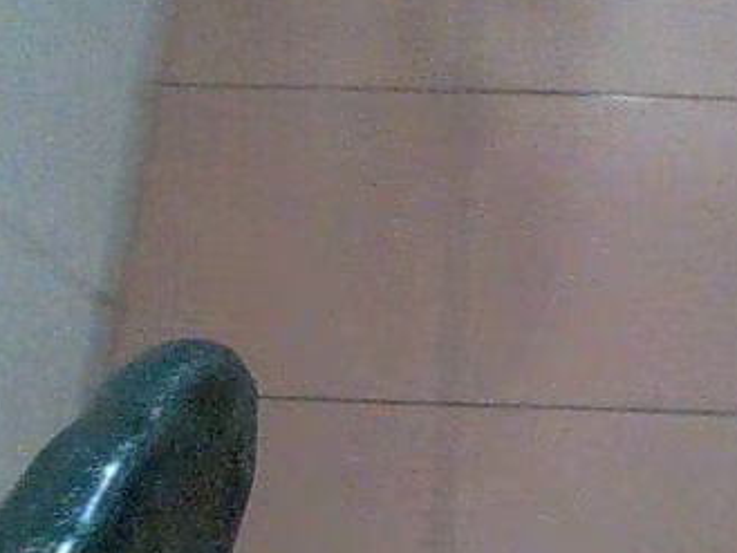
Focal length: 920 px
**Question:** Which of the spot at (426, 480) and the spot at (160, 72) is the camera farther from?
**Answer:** The spot at (160, 72)

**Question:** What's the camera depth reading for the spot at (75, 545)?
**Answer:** Approx. 2.6 inches

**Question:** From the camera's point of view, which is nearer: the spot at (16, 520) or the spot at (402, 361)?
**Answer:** The spot at (16, 520)

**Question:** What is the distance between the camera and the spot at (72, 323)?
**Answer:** Approx. 28.5 inches

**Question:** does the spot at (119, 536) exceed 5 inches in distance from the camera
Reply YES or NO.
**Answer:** NO

